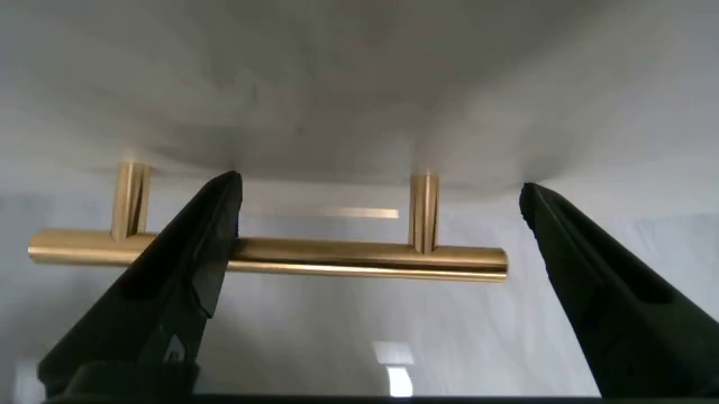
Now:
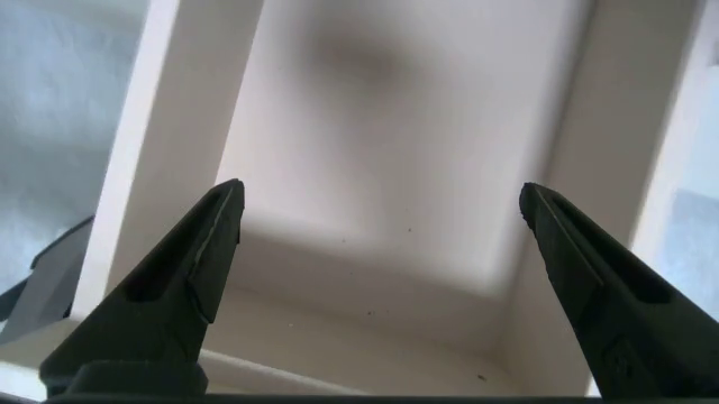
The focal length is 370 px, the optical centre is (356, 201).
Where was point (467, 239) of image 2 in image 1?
out of view
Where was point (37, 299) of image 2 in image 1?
out of view
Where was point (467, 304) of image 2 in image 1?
out of view
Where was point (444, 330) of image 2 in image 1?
out of view
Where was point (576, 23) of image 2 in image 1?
out of view
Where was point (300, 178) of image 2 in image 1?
out of view
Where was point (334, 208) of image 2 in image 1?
out of view
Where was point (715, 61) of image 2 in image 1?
out of view
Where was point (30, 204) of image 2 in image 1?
out of view
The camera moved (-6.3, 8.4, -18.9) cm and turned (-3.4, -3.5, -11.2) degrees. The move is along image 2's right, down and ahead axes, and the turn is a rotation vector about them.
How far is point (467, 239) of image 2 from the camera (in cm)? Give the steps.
Same point in image 1: out of view, so can't triangulate
Depth by eye ≈ 36.1 cm
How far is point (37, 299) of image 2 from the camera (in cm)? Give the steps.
Same point in image 1: out of view, so can't triangulate
Depth by eye ≈ 49.3 cm
